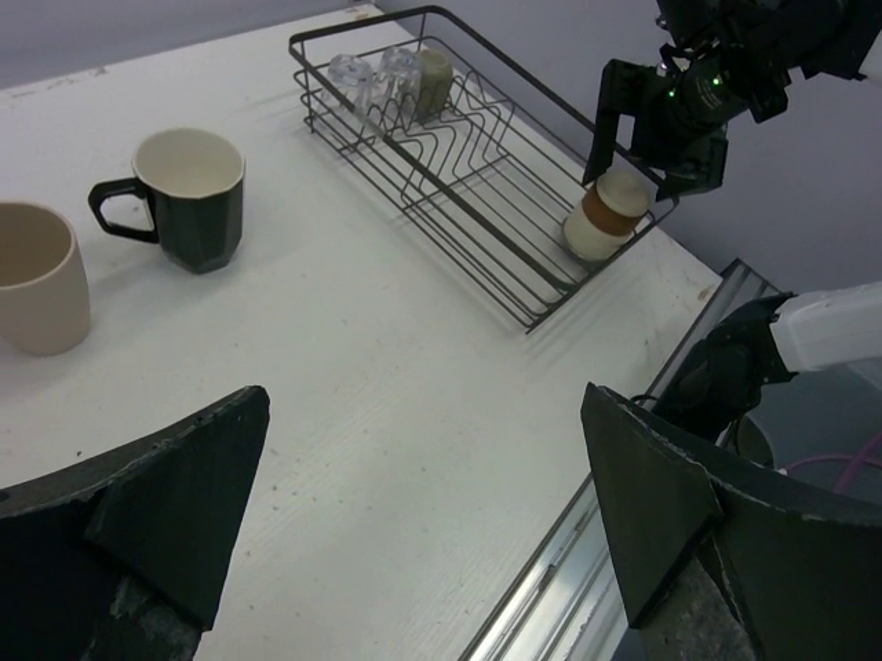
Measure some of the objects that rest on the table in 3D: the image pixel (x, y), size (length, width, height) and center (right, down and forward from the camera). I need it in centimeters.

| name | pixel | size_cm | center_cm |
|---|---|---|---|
| dark green mug | [190, 181] | [11.2, 7.9, 11.3] | [-23.1, -10.3, 46.7] |

